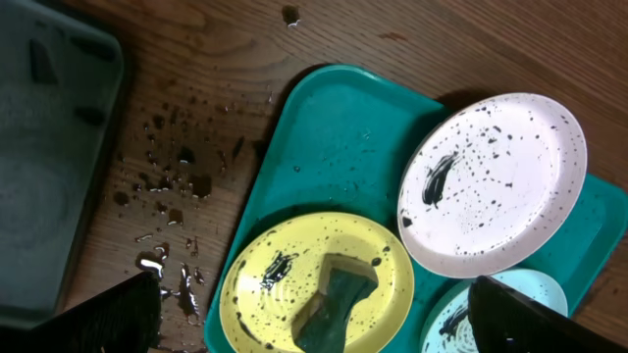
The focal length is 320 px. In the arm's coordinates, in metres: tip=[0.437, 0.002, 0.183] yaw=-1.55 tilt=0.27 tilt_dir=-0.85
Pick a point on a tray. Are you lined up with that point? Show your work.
Tray: at (356, 122)
Going straight down, the gripper lands at: (268, 159)
Offset right in the image ≈ 0.077 m
Offset up in the image ≈ 0.028 m
Image right, in the arm's axes = (cos(yaw), sin(yaw)) = (cos(-1.55), sin(-1.55)) = (0.021, -1.000)
Image up, in the arm's axes = (-sin(yaw), cos(yaw)) = (1.000, 0.021)
Move = offset right × image right + offset up × image up = 0.077 × (0.021, -1.000) + 0.028 × (1.000, 0.021) = (0.030, -0.076) m
Target = tip + move = (0.437, 0.002) + (0.030, -0.076) = (0.467, -0.074) m
Distance to move = √(0.030² + (-0.076)²) = 0.082 m
Lined up (within 0.02 m)? 0.082 ≥ 0.02, so no
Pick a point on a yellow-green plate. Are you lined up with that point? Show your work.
Yellow-green plate: at (260, 309)
Going straight down, the gripper lands at: (268, 159)
Offset right in the image ≈ -0.011 m
Offset up in the image ≈ -0.153 m
Image right, in the arm's axes = (cos(yaw), sin(yaw)) = (cos(-1.55), sin(-1.55)) = (0.021, -1.000)
Image up, in the arm's axes = (-sin(yaw), cos(yaw)) = (1.000, 0.021)
Move = offset right × image right + offset up × image up = -0.011 × (0.021, -1.000) + (-0.153) × (1.000, 0.021) = (-0.153, 0.008) m
Target = tip + move = (0.437, 0.002) + (-0.153, 0.008) = (0.284, 0.010) m
Distance to move = √((-0.153)² + 0.008²) = 0.153 m
Lined up (within 0.02 m)? 0.153 ≥ 0.02, so no
